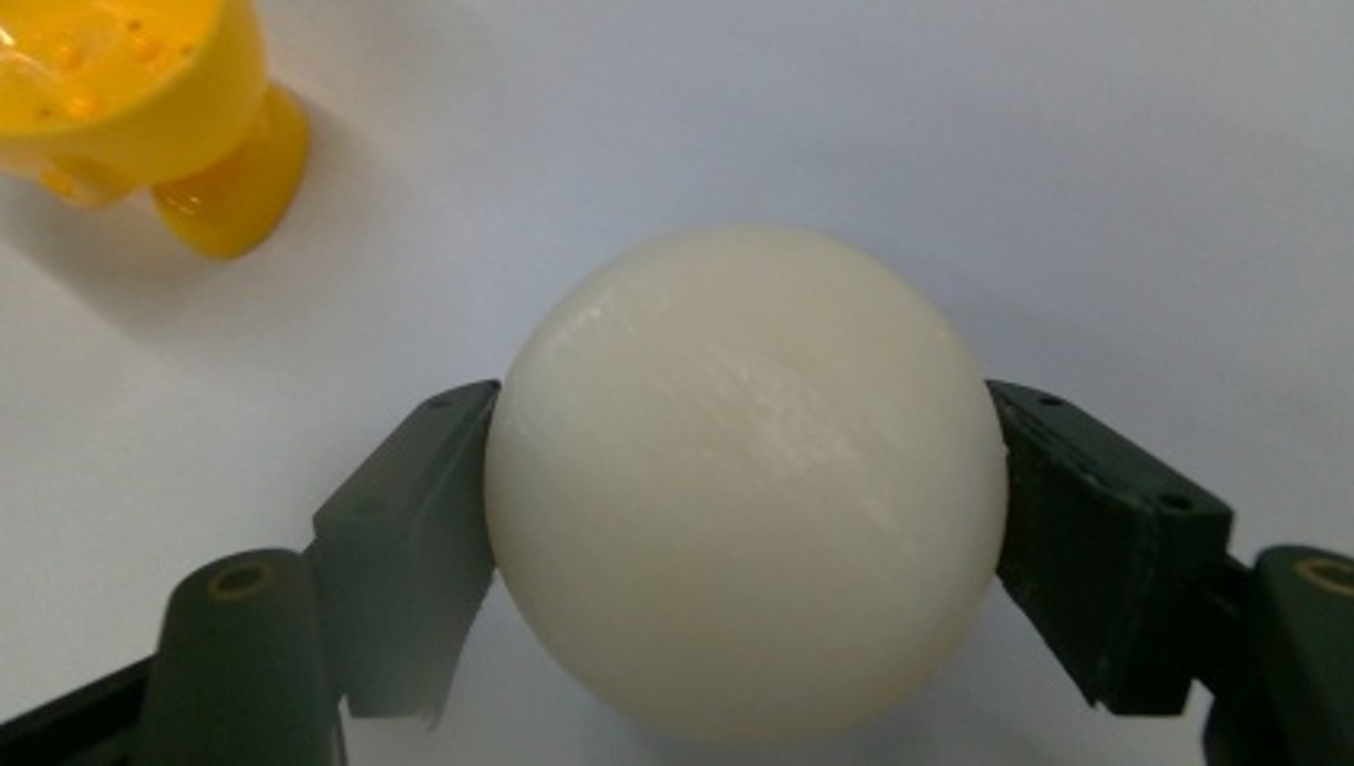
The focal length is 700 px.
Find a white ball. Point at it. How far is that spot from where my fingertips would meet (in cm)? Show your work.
Where the fingertips would meet: at (730, 423), depth ≈ 11.2 cm
White ball: at (745, 477), depth ≈ 7.4 cm
Ahead = object depth - fingertip depth = 7.4 - 11.2 = -3.8 cm
Right of the fingertips ≈ -0.1 cm
Down from the fingertips ≈ 0.4 cm
Straight-line distance = √(ahead² + right² + down²) = √((-3.8)² + (-0.1)² + 0.4²) = 3.8 cm
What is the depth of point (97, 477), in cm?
16.2
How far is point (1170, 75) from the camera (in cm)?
16.0
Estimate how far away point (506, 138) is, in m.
0.179
